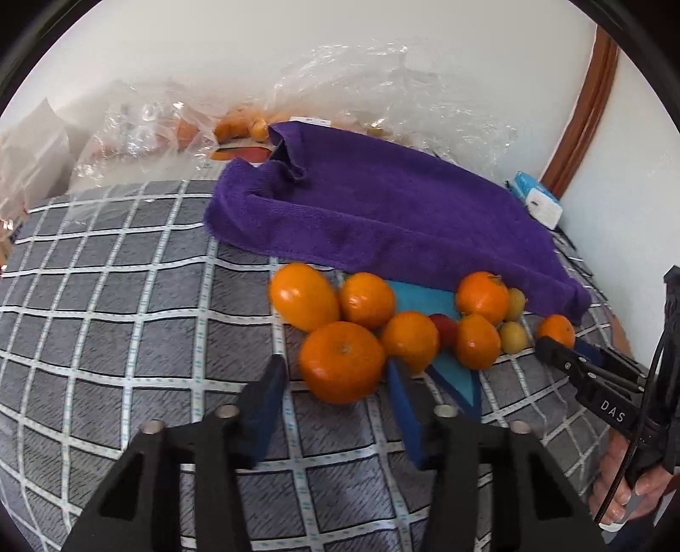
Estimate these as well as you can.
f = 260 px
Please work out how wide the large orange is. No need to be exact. Best guess: 38 mm.
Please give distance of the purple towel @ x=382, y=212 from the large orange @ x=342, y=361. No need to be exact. Around 165 mm.
